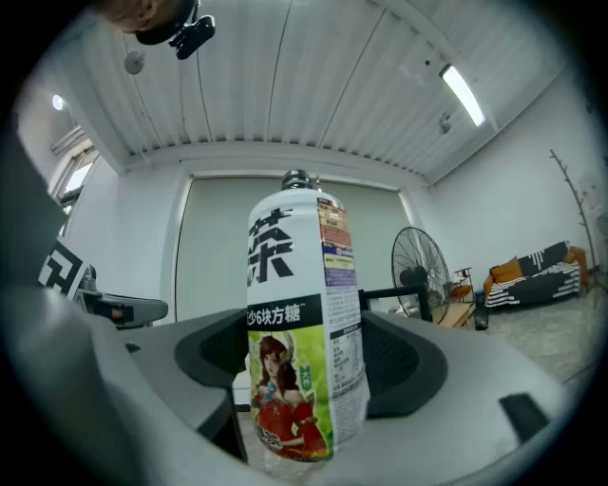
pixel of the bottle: (302, 332)
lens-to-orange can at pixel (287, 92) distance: not found
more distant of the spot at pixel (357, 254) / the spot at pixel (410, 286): the spot at pixel (357, 254)
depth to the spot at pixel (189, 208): 1.50 metres
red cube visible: no
